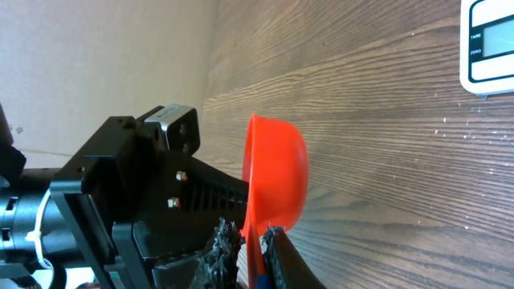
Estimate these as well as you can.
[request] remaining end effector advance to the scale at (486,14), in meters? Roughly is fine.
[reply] 0.12 m
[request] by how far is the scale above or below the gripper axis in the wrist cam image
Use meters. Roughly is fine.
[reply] 0.08 m up
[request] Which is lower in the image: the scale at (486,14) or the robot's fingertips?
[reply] the robot's fingertips
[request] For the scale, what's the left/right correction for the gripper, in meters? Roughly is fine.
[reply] 0.15 m to the right
